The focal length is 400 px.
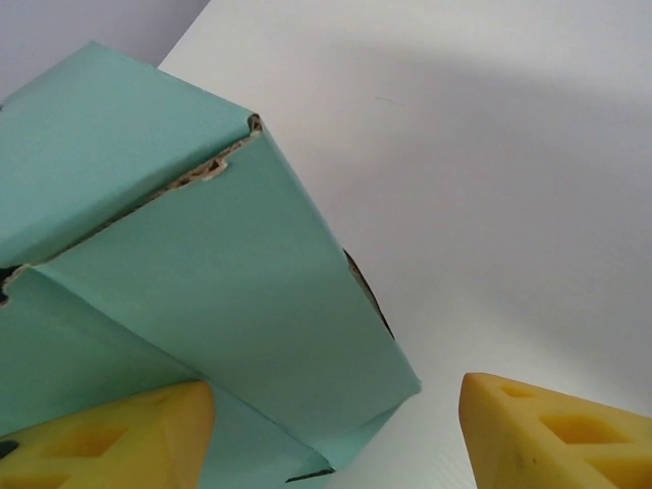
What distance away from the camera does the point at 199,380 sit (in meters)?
0.09

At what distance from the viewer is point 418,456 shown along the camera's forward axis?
0.628ft

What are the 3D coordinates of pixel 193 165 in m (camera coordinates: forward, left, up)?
(0.061, 0.021, 0.012)

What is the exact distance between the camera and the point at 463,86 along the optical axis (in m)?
0.26

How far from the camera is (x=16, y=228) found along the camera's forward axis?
6.0 cm

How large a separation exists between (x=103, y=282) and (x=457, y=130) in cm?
23.4

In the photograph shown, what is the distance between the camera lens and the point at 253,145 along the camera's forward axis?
6.2cm

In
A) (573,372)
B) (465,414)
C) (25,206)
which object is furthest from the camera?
(573,372)

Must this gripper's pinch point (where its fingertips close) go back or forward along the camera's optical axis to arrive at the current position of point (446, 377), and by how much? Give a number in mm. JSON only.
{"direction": "forward", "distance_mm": 105}

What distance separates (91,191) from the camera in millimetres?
62

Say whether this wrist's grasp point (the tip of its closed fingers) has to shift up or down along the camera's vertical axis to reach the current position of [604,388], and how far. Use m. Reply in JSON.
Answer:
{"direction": "down", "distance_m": 0.026}

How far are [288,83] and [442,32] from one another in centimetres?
13.8

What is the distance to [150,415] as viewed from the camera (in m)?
0.07

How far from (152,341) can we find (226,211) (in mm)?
32

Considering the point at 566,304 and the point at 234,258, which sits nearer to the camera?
the point at 234,258

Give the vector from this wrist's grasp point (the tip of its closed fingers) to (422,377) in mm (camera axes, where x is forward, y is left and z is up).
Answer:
(111, -48, -33)

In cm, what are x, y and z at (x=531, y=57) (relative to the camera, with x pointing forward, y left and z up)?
(24.5, -12.6, 11.6)

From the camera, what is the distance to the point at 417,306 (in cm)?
22.1

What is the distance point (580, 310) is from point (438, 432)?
88mm

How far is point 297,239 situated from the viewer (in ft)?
0.25

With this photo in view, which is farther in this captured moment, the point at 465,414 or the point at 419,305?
the point at 419,305

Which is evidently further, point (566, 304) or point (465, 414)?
point (566, 304)

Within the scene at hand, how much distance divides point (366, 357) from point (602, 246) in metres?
0.14

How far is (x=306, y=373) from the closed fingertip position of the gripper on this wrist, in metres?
0.01

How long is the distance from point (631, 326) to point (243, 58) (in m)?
0.40

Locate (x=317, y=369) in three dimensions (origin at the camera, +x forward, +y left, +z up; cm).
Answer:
(10.6, 0.3, -3.3)

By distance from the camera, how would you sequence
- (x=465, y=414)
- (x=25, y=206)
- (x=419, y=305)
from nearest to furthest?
(x=25, y=206) → (x=465, y=414) → (x=419, y=305)
